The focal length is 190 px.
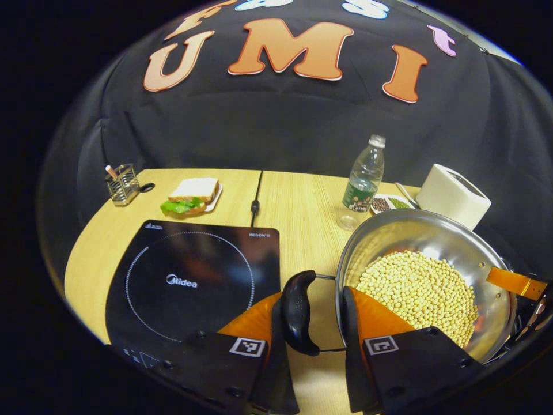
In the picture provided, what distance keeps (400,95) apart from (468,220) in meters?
0.525

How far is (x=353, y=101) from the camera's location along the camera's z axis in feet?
1.537

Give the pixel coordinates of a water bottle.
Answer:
(363, 179)

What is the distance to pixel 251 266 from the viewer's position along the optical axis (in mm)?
241

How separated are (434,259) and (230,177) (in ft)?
1.794

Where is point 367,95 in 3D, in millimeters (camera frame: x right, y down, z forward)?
(277, -426, 449)

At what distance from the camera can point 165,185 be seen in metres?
0.506

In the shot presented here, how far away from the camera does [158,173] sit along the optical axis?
0.567 metres

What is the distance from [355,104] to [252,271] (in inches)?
24.02

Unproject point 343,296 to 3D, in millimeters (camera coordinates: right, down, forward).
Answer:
(44, 72, 110)

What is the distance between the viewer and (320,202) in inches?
18.35

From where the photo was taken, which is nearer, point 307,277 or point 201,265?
point 307,277

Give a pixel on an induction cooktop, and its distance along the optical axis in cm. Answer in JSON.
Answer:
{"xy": [190, 282], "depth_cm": 20.6}

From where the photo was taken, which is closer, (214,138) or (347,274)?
(347,274)

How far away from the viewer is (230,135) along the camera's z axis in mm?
579

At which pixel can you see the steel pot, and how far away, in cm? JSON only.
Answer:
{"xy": [404, 236], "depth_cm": 18.6}

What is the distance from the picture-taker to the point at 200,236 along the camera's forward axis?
0.920 feet

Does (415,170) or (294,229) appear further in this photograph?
(415,170)

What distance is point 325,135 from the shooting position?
560 mm

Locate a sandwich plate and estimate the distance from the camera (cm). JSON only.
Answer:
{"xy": [194, 196], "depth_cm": 39.2}

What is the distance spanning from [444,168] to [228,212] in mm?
644
